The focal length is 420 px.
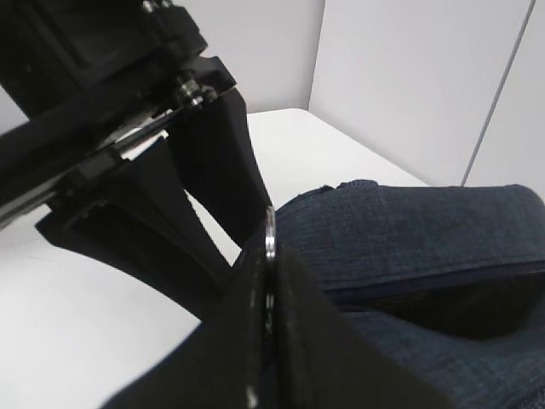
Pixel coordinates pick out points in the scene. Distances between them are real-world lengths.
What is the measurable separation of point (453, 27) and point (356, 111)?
24.1 centimetres

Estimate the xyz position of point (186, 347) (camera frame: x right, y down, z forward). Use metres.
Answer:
(-0.015, 0.027, 0.072)

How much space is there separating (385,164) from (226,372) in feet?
2.28

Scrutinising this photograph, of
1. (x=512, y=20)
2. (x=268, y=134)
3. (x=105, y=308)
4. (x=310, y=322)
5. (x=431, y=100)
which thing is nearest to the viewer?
(x=310, y=322)

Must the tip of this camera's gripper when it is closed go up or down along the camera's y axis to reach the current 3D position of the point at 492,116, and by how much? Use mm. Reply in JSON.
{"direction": "up", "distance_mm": 125}

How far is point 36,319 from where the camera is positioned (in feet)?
1.23

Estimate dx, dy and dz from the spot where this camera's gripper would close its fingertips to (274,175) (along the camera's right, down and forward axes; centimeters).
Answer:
(0.2, -4.6, 54.3)

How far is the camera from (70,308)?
38.8 cm

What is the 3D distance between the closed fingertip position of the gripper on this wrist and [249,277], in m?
0.03

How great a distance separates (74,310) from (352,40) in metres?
0.65

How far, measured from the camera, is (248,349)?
7.0 centimetres

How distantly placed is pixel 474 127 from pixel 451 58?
10.7cm

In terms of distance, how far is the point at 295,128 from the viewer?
0.84m

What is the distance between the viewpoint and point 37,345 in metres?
0.35

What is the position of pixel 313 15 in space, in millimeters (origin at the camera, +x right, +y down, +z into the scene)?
(78, -343, 832)

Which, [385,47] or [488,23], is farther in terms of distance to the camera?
[385,47]

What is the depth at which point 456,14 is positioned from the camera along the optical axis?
0.60 m

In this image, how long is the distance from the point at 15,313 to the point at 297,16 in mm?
683

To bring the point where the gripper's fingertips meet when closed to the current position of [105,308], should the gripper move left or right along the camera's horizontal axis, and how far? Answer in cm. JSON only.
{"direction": "left", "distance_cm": 15.6}

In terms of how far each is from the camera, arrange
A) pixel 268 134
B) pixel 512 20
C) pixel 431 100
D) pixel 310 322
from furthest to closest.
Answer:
pixel 268 134 > pixel 431 100 > pixel 512 20 > pixel 310 322

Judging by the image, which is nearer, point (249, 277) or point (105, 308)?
point (249, 277)

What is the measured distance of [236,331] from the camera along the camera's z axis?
0.08m

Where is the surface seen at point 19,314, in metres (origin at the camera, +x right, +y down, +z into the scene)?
(-0.230, 0.114, 0.379)

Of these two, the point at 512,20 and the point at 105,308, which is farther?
the point at 512,20

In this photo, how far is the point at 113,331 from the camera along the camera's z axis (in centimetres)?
36.9

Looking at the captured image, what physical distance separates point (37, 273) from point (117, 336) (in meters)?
0.13

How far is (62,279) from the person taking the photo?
42.0 cm
